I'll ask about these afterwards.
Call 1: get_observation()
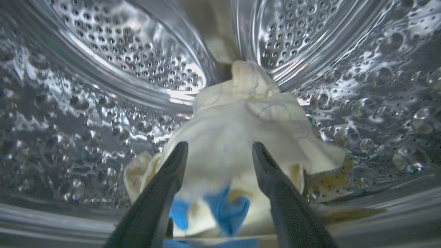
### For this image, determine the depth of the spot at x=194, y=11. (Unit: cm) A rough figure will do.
22 centimeters

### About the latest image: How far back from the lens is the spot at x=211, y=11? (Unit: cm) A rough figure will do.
22 centimeters

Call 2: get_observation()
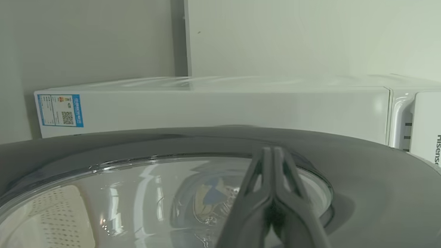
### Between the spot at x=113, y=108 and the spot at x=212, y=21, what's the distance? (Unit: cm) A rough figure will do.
61 centimeters

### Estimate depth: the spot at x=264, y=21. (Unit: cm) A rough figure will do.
99 centimeters

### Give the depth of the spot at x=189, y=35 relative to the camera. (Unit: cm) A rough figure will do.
110 centimeters

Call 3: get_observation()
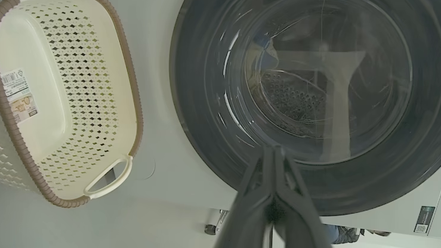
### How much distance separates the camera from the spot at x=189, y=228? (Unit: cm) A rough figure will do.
128 centimeters

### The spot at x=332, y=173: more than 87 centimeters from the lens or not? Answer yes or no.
no

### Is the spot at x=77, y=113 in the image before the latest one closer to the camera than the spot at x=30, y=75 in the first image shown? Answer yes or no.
no

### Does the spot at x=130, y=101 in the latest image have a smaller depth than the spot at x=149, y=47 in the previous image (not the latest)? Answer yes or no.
yes

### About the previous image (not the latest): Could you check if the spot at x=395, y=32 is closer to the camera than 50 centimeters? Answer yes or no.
no

